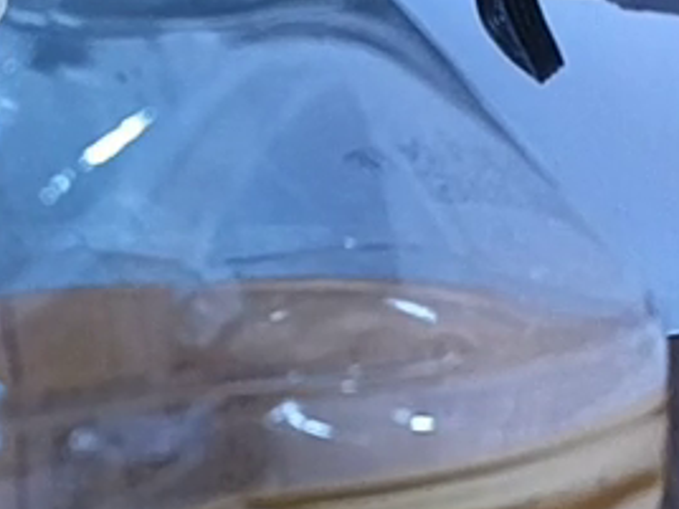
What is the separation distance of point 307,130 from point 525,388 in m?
0.023

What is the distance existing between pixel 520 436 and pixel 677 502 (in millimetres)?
508

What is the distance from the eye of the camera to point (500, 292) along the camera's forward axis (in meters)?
0.060

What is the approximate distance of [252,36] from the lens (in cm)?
6.1

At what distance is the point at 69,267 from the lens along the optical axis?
0.175ft

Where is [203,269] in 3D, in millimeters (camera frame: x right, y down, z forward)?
(-9, 1, 55)

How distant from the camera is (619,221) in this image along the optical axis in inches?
26.09

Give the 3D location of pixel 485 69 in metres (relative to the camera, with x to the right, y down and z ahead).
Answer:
(0.109, -0.137, 0.625)

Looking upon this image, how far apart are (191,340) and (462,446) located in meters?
0.019

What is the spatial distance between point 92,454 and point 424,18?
1.963 feet

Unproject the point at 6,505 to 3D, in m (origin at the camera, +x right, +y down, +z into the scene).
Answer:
(-0.019, 0.015, 0.046)

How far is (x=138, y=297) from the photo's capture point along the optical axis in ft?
0.177

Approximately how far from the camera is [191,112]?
5.9cm

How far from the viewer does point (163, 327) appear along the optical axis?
0.053 m

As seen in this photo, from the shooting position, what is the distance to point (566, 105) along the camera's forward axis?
2.065 ft

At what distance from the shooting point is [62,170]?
5.6 cm

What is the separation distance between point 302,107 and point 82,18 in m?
0.018

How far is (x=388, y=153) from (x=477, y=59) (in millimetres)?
586
